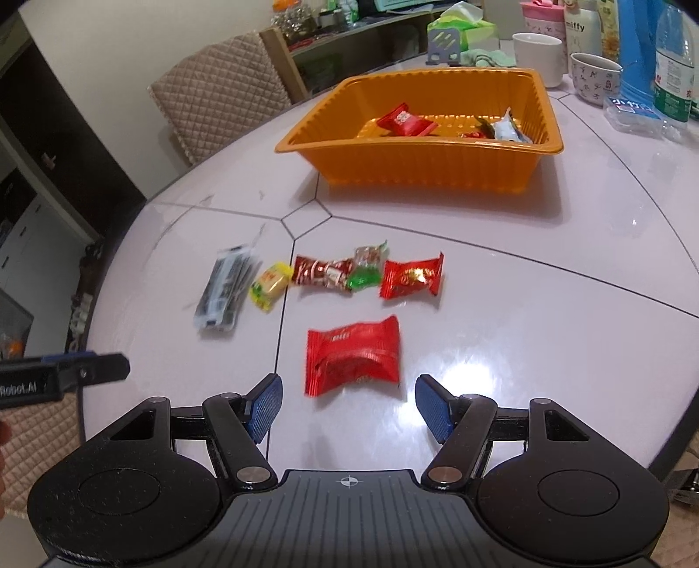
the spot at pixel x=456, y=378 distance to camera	20 cm
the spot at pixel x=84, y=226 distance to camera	228 cm
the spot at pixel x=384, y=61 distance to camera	122 cm
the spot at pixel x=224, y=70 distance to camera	86 cm
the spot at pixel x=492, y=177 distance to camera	26 cm
